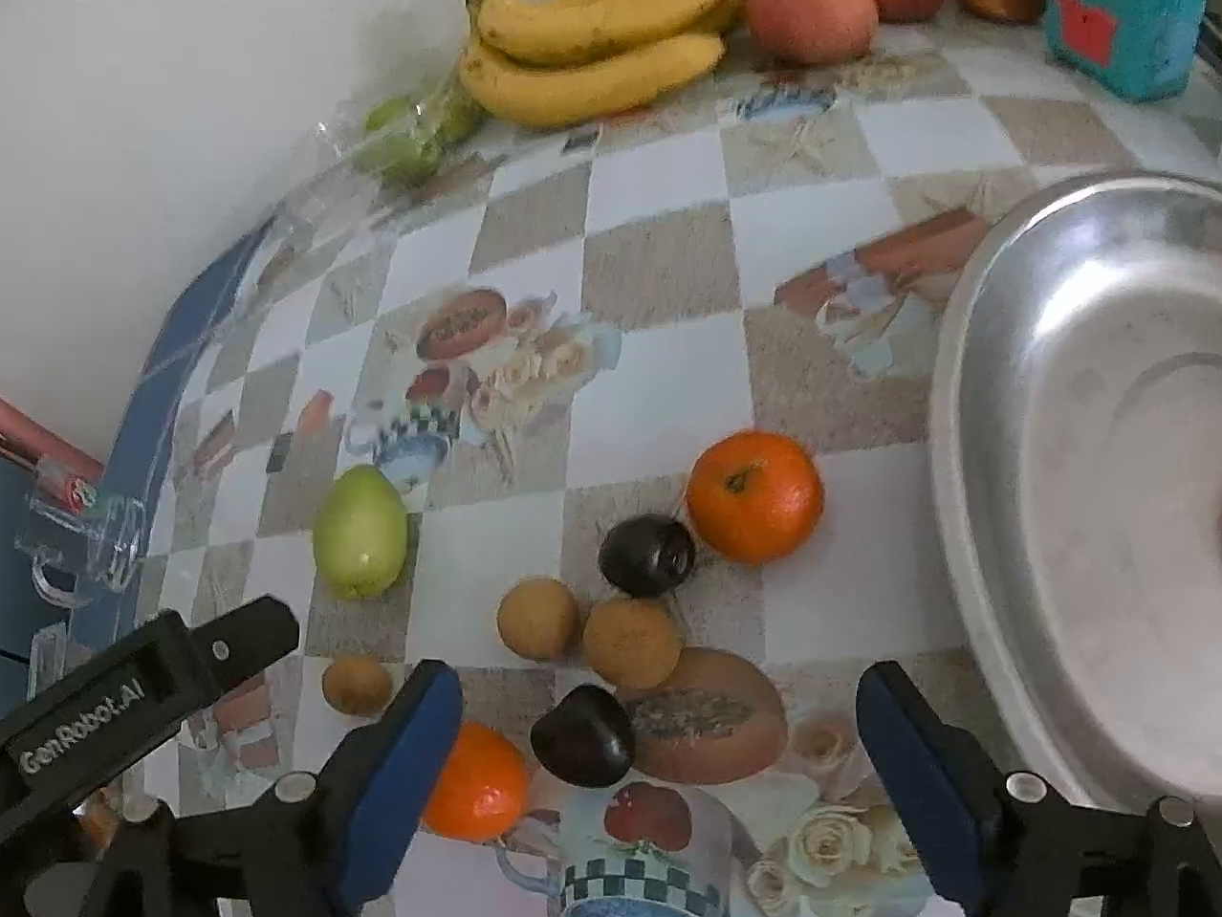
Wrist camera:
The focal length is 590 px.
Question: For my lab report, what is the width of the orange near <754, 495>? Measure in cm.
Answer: approx. 3.6 centimeters

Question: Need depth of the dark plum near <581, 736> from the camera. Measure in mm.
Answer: approx. 147 millimeters

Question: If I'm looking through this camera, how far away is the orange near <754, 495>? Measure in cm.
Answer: approx. 14.7 centimeters

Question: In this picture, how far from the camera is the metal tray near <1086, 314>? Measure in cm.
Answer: approx. 15.0 centimeters

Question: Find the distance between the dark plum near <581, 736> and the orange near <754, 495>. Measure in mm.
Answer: approx. 78 millimeters

